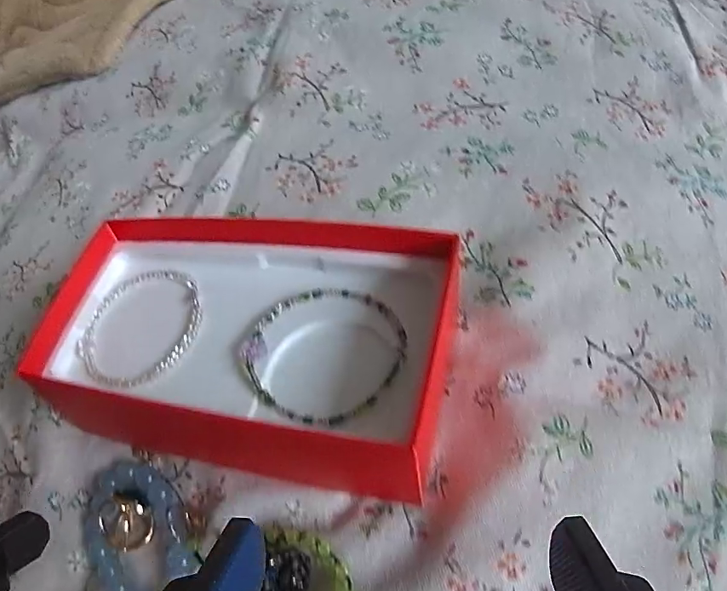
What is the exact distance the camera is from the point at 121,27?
1.479 ft

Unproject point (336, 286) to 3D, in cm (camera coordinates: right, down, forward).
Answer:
(-1.1, -0.4, 22.1)

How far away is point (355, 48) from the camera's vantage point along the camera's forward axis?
366 millimetres

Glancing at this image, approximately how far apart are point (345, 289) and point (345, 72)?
0.22m

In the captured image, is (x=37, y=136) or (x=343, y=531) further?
(x=37, y=136)

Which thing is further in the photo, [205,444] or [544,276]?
[544,276]

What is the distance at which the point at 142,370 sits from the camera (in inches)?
8.27

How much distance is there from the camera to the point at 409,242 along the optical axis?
0.690ft

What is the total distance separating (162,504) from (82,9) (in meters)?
0.64

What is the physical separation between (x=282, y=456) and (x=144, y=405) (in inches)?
2.17

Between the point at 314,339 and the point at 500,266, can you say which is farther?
the point at 500,266

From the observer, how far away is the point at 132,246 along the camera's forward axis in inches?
9.89

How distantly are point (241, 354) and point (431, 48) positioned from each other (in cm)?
26.7

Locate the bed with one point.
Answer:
(725, 261)

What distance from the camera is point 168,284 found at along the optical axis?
0.24 m

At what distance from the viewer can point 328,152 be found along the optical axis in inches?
12.69

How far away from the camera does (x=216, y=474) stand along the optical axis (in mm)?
211

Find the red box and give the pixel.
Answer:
[223, 427]

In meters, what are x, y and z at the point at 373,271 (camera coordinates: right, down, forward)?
(0.004, -0.010, 0.218)
